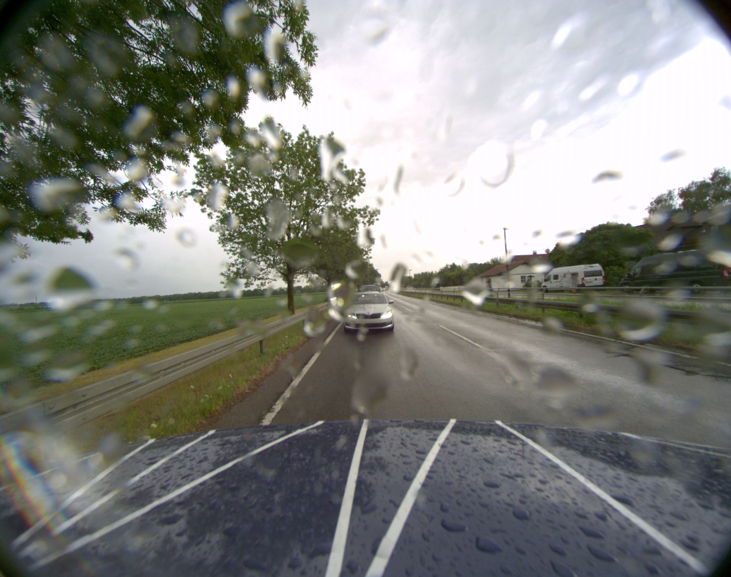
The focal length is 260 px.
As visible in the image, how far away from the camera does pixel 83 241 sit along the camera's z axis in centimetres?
503

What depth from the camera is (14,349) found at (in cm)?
1536

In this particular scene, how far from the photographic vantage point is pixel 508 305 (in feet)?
44.4

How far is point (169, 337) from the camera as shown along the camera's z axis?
57.5 ft

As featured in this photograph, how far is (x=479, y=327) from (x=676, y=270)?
18362 millimetres

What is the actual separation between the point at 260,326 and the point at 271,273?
206 inches

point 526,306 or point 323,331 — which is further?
point 526,306

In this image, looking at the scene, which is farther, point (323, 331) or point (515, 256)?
point (515, 256)

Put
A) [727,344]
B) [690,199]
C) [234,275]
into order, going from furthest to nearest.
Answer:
[690,199]
[234,275]
[727,344]

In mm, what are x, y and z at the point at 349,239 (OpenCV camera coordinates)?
(-1351, -4141, 20422)

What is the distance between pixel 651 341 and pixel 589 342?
2.07m

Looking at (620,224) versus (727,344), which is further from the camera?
(620,224)

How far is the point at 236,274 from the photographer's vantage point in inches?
700

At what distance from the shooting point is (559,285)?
26376mm

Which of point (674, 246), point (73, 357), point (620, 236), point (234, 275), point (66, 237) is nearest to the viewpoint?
point (66, 237)

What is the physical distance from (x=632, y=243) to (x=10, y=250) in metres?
38.0

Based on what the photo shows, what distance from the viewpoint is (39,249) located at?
15.0 ft

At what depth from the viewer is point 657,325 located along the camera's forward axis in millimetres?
6502

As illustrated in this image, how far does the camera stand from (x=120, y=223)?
4086 millimetres

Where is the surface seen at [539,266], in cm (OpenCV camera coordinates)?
(3475, -500, 5155)

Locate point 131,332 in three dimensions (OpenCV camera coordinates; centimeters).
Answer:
(-1825, 317, 1991)

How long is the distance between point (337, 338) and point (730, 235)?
123 feet

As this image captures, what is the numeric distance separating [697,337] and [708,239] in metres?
31.2
